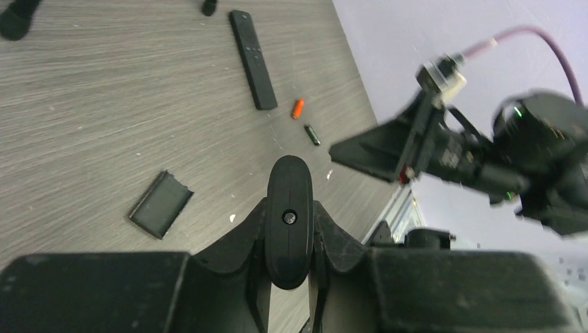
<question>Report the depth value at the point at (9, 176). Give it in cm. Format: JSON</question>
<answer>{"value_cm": 22.7}</answer>
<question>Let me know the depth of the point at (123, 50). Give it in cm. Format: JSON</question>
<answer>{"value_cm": 31.2}</answer>
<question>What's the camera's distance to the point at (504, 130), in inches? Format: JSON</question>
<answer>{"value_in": 11.4}</answer>
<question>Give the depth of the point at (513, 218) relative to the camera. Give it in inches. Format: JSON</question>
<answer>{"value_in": 27.7}</answer>
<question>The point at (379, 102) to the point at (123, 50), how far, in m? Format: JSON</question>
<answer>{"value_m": 0.594}</answer>
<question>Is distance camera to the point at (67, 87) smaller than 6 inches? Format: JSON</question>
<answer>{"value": false}</answer>
